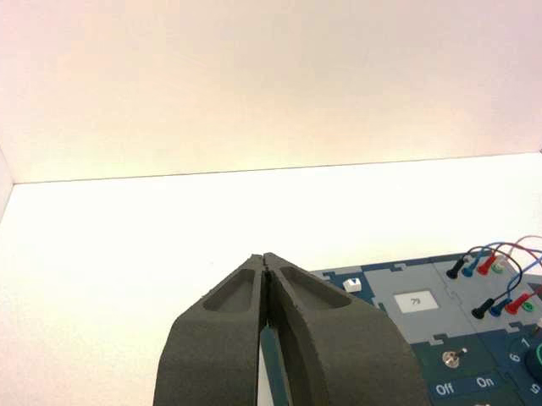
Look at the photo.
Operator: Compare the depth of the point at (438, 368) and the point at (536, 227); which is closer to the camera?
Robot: the point at (438, 368)
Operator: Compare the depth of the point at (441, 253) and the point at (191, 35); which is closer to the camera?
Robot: the point at (191, 35)
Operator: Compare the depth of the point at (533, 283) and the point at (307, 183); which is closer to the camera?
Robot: the point at (533, 283)
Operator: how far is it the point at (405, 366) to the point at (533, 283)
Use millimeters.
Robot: 540 millimetres
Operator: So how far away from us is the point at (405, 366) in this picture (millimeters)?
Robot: 72 millimetres
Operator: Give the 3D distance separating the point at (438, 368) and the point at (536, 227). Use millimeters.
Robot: 458 millimetres
